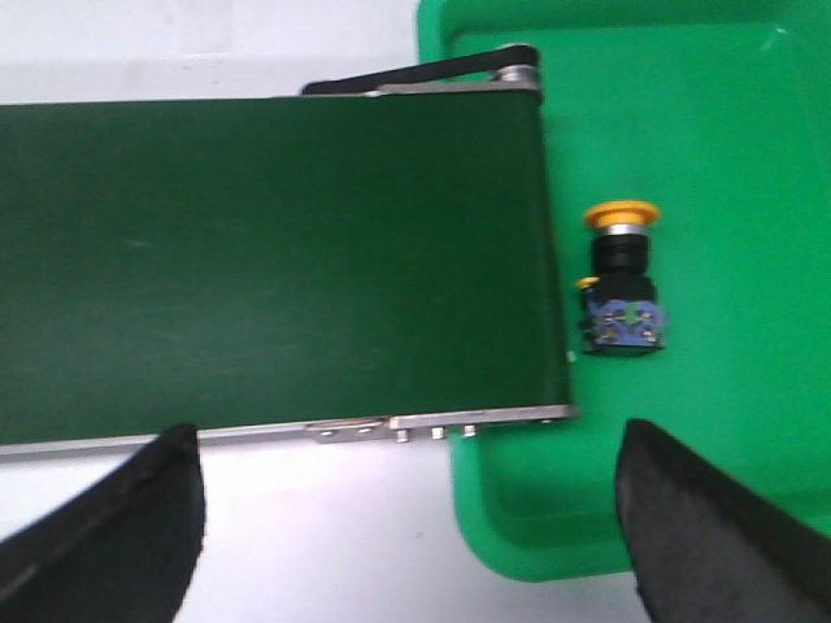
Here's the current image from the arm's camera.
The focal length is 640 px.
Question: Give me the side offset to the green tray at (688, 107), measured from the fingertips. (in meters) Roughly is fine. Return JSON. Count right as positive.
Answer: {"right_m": 0.16}

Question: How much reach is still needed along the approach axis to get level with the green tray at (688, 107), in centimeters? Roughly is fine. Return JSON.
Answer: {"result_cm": 31}

